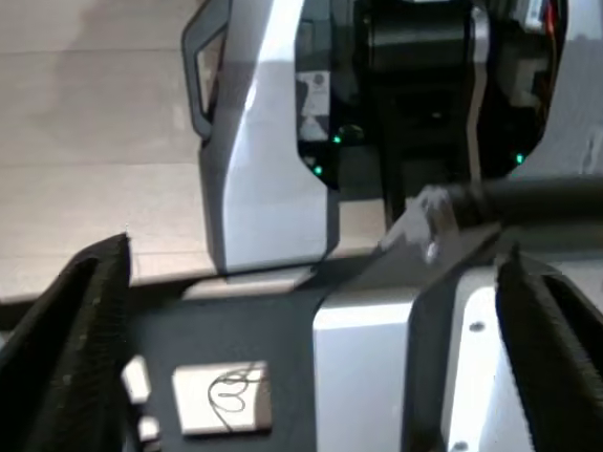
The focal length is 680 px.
Find the depth of the point at (x=93, y=219).
a. 4.08 m b. 2.24 m c. 1.23 m
c. 1.23 m
Please determine how far apart the point at (x=116, y=28) and the point at (x=63, y=232) are.
a. 0.15 m b. 0.21 m c. 0.29 m d. 0.41 m
d. 0.41 m
Find the depth of the point at (x=51, y=242).
a. 1.76 m b. 0.89 m c. 0.63 m d. 1.25 m
d. 1.25 m
What is the depth value of the point at (x=177, y=107)?
a. 1.11 m b. 0.57 m c. 0.15 m d. 0.29 m
a. 1.11 m
